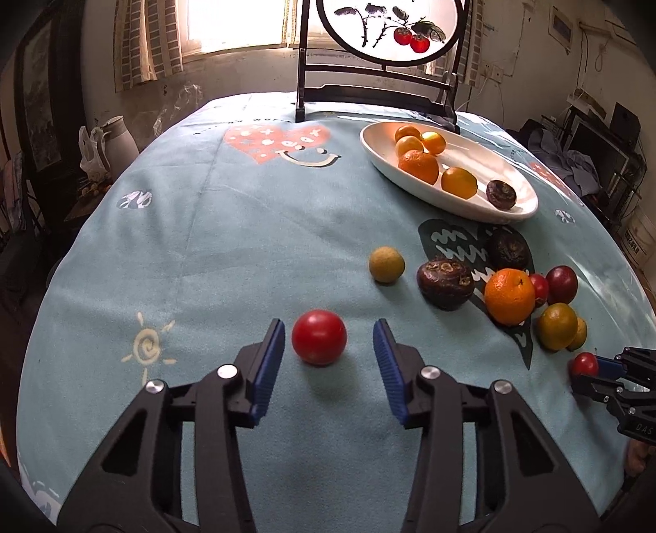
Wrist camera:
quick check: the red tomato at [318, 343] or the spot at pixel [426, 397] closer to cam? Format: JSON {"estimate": "spot at pixel [426, 397]"}
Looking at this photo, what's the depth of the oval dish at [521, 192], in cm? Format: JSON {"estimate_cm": 27.2}
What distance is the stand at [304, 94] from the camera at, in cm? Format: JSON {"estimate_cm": 43.2}
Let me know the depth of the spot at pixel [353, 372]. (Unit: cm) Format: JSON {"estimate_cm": 13.4}
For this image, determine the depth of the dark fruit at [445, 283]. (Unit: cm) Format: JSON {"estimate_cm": 15.6}
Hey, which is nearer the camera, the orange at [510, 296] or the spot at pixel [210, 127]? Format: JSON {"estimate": "orange at [510, 296]"}
